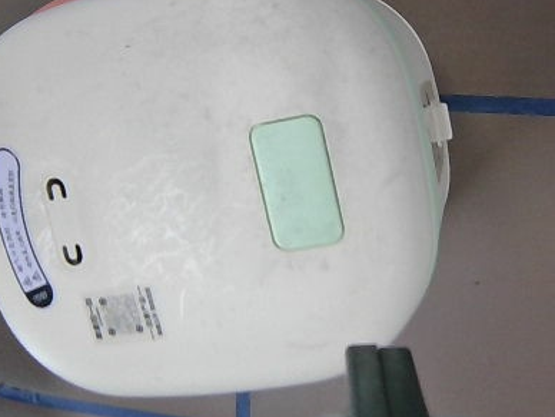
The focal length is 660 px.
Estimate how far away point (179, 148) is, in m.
0.234
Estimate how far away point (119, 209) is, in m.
0.243
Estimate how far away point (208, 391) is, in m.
0.262
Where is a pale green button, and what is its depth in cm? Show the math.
Location: (289, 146)
Endpoints: (283, 119), (310, 246)
Span in pixels = sqrt((310 - 283)^2 + (246 - 119)^2) = 130 px
Physical span: about 4.5 cm
Distance from the camera = focal length * physical span / span in pixels = 660 * 4.5 / 130 = 22.8 cm
